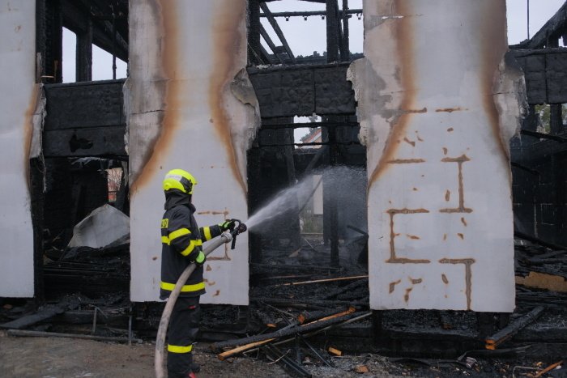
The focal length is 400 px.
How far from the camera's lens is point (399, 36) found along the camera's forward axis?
15.3 feet

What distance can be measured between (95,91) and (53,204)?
4954mm

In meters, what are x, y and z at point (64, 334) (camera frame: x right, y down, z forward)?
(-2.94, 1.96, 5.31)

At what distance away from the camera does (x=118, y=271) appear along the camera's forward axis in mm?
7391

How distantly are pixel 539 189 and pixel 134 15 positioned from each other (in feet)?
38.1

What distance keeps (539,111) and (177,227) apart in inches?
735

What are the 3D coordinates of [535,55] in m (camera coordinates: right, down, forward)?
(2.95, -1.56, 4.62)

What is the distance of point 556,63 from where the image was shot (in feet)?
15.0

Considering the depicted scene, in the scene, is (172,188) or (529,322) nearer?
(172,188)

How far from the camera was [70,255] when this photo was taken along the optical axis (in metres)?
8.47

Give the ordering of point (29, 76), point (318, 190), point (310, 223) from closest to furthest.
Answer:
point (29, 76) < point (310, 223) < point (318, 190)

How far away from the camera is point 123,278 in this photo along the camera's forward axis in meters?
6.75

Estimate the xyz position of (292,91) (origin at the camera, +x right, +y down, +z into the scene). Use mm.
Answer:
(121, -1268, 5113)

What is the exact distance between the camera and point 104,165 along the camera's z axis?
37.8ft

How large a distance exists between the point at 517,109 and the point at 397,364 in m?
3.20

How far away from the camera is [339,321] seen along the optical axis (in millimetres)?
4871

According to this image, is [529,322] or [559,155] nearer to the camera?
[529,322]

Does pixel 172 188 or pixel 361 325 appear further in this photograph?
pixel 361 325

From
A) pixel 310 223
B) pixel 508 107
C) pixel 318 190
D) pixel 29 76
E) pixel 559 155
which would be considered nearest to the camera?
pixel 508 107

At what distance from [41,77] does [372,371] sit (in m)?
6.01

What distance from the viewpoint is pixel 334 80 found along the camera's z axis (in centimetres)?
496

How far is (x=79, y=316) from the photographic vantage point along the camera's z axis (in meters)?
5.62

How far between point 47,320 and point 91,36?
9.78 m
